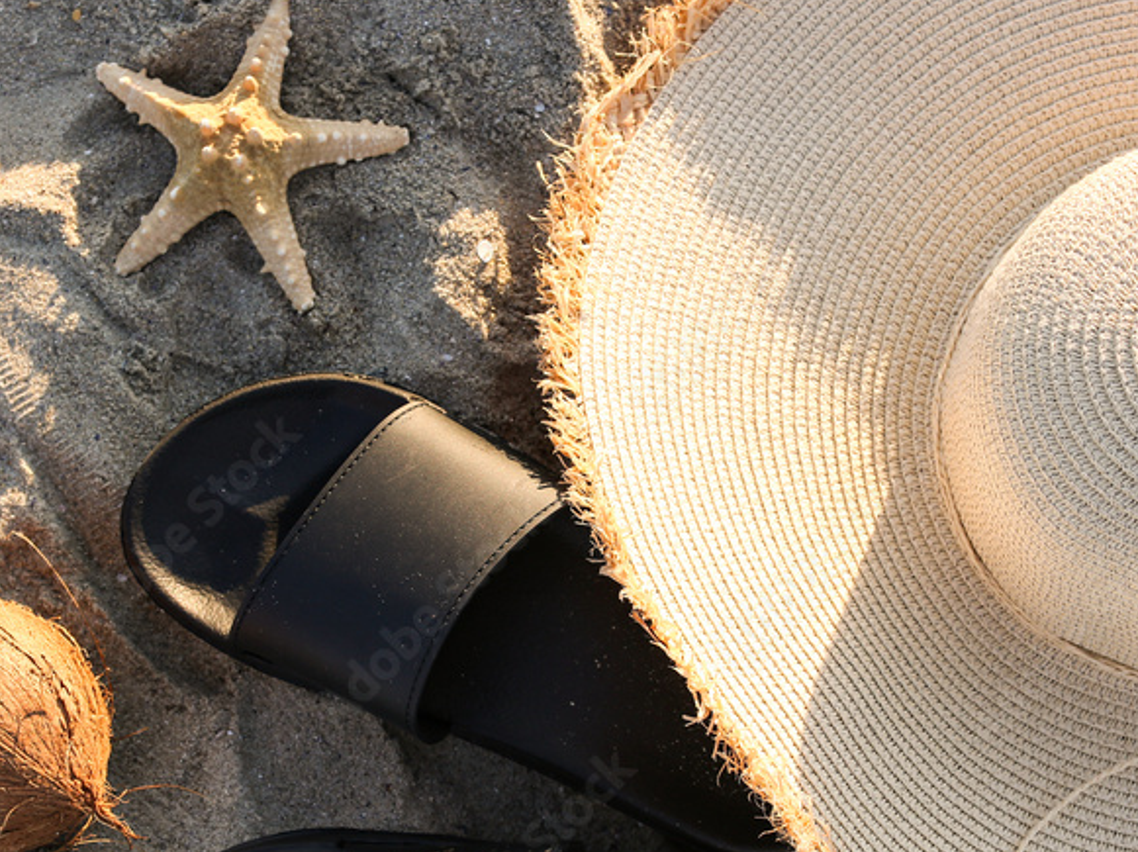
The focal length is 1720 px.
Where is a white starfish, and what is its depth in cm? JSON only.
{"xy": [239, 155], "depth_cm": 60.8}
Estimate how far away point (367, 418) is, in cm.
62.6
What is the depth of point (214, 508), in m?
0.63
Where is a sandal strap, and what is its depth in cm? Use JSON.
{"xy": [390, 563], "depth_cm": 60.7}
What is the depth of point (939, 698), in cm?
53.7
